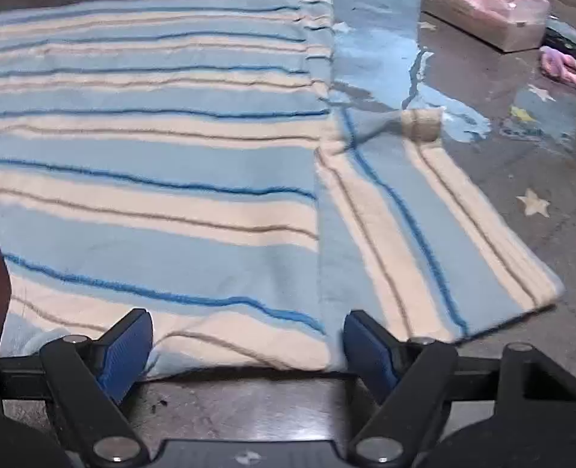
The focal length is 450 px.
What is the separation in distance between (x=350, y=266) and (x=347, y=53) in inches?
8.91

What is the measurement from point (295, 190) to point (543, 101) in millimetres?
255

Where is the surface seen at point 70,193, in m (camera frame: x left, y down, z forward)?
(0.112, -0.020, 0.211)

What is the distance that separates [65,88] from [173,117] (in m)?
0.11

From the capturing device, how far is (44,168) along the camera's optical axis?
0.23 metres

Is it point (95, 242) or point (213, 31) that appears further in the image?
point (213, 31)

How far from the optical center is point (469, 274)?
0.19 meters

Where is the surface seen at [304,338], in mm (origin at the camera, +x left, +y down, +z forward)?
(-6, 38, 161)

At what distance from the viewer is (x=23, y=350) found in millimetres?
146

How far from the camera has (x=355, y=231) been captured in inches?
8.05

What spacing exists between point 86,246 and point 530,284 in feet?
0.67

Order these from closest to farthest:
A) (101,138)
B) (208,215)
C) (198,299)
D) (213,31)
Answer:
(198,299) < (208,215) < (101,138) < (213,31)

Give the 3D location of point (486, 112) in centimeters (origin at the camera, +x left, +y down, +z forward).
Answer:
(-14.7, -8.6, 29.8)

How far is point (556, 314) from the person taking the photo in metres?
0.18

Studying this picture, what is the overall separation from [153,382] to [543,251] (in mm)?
196

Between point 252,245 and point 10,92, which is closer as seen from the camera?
point 252,245

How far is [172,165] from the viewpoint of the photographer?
22.5cm

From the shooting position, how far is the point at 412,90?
1.016 ft

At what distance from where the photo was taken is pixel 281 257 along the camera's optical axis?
0.19 metres

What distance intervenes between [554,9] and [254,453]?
1939mm

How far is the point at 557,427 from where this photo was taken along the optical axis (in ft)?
0.19

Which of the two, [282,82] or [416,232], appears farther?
[282,82]

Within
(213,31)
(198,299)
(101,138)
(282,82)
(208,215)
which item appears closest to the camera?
(198,299)
